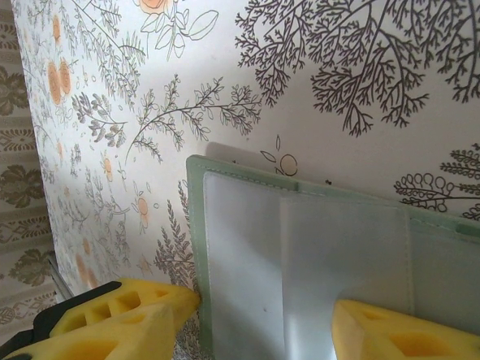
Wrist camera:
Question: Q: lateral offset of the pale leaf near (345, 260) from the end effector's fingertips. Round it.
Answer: Right 3 cm

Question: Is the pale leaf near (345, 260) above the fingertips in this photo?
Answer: Yes

